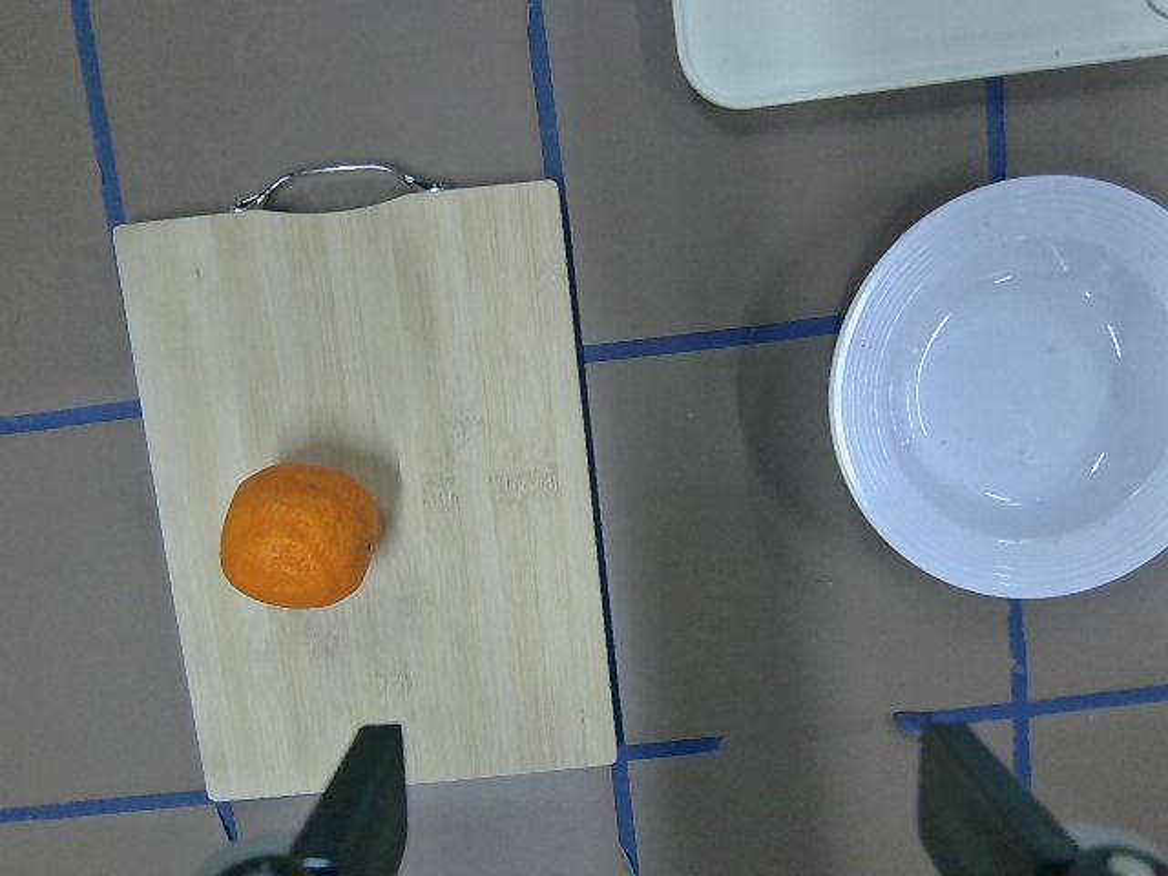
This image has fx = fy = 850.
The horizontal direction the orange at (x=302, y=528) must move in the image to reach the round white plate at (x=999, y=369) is right.
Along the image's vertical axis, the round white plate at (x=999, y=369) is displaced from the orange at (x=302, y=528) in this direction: up.
